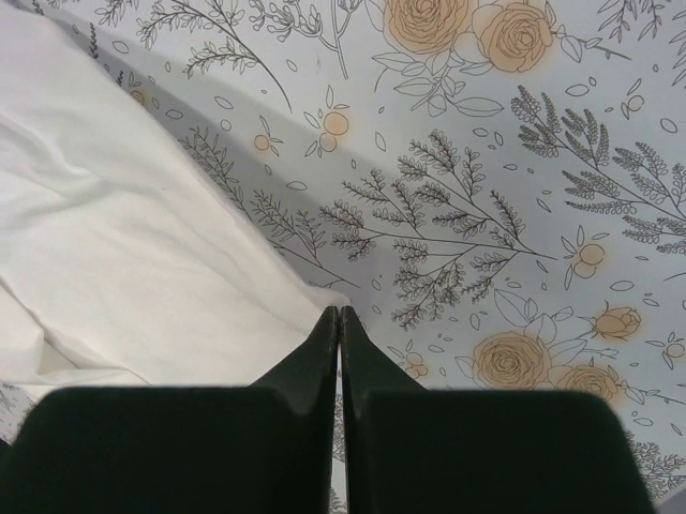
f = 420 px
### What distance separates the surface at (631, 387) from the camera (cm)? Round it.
21 cm.

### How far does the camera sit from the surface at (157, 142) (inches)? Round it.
9 in.

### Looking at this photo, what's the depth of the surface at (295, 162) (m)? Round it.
0.22 m.

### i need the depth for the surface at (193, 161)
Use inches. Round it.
9 in.

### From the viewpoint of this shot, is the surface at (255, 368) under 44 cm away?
Yep.

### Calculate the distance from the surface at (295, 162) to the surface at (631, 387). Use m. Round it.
0.21 m.

